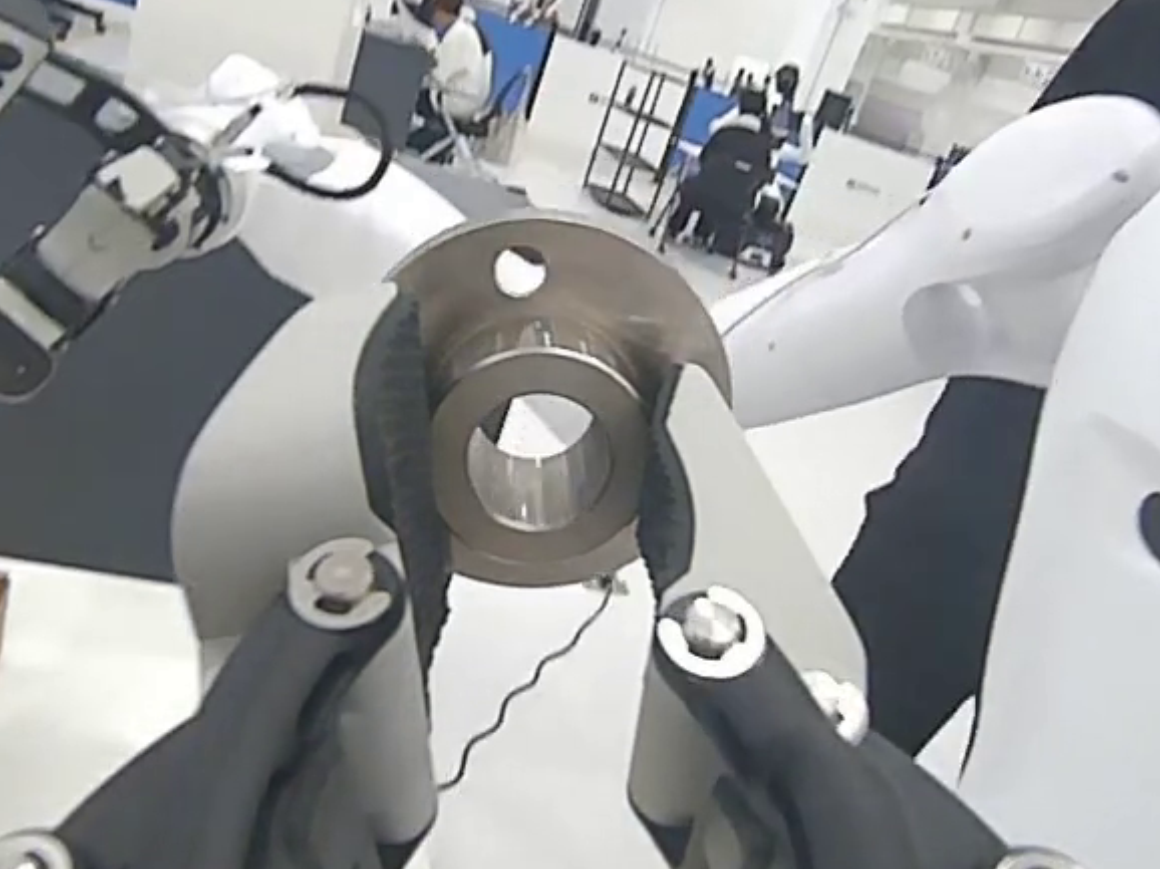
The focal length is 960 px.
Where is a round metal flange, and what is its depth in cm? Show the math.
Pixel: (562, 332)
Edges: (539, 213), (607, 570)
Span in pixels = √((607 − 539)² + (570 − 213)²) = 363 px
Real span ≈ 5.2 cm
Depth = focal length × real span / span in pixels = 960 × 5.2 / 363 = 13.8 cm
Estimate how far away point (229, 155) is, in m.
0.51
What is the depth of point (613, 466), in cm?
13.5
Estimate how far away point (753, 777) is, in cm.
8.1
